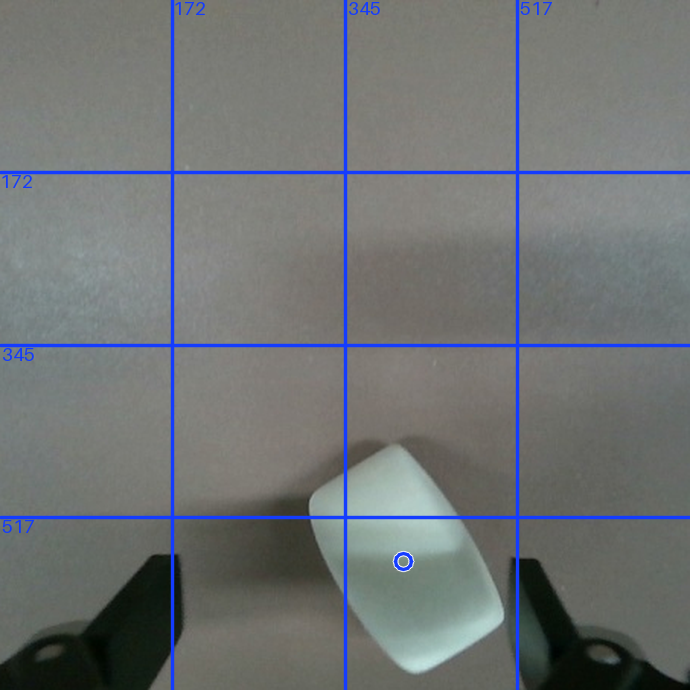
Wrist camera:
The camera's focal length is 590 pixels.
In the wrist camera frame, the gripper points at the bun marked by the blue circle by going up.
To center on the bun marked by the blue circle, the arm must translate right.
